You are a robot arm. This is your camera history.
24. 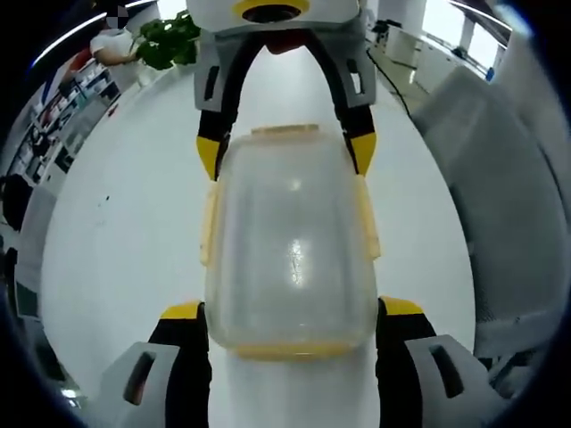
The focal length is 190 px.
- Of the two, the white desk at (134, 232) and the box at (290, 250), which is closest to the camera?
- the box
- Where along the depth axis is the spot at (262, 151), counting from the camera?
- 193 mm
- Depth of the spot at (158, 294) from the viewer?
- 170 mm
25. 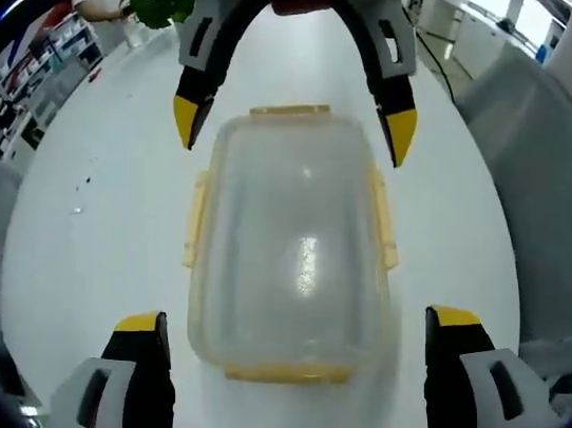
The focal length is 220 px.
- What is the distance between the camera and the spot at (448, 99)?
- 262 mm
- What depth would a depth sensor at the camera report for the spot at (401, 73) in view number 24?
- 2038 mm
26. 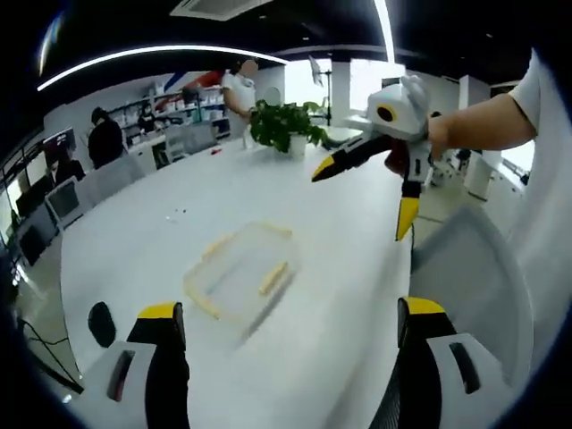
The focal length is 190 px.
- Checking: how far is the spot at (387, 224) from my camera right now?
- 441 mm
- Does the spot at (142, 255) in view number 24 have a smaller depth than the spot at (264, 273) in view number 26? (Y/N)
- Y
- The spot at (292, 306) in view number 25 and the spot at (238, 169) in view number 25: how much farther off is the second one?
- 58 mm
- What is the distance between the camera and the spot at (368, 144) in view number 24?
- 133 mm
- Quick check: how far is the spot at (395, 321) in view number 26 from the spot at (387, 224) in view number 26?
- 268 mm
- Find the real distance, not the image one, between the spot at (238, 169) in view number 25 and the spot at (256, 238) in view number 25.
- 78 mm
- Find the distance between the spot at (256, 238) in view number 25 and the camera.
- 195 mm
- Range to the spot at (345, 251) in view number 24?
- 150 mm
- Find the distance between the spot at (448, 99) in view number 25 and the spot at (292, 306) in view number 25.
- 384 mm
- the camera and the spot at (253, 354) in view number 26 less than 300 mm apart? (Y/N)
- Y
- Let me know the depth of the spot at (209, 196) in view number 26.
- 575 mm
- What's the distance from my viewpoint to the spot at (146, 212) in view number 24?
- 218 mm
